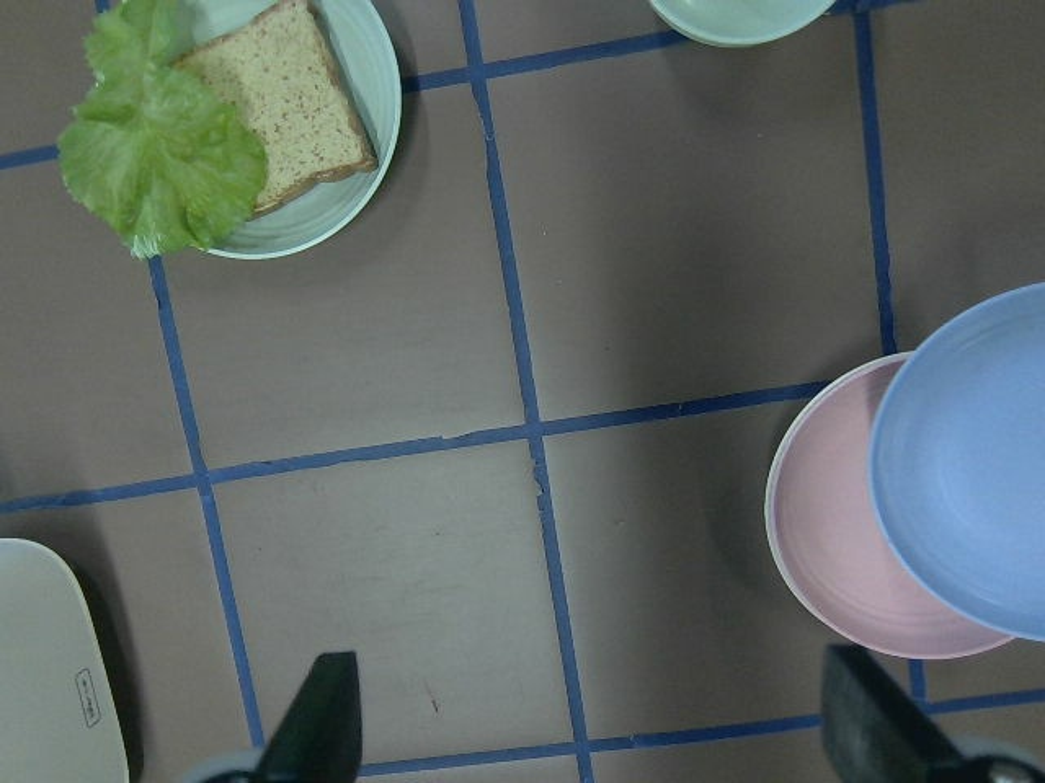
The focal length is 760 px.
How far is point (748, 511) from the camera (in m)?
0.52
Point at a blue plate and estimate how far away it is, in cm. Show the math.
Pixel: (956, 468)
Edge pixels: (956, 318), (956, 609)
Size in pixels = 609 - 318 = 291 px
Actual size ≈ 19.1 cm
Depth = focal length × actual size / size in pixels = 760 × 19.1 / 291 = 49.9 cm
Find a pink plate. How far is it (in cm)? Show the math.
Pixel: (836, 561)
Edge pixels: (819, 396), (913, 657)
Size in pixels = √((913 - 819)² + (657 - 396)²) = 277 px
Actual size ≈ 18.6 cm
Depth = focal length × actual size / size in pixels = 760 × 18.6 / 277 = 51.0 cm
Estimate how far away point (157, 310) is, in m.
0.53
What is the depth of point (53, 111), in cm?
51.5
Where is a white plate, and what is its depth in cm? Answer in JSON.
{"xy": [356, 33], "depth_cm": 48.8}
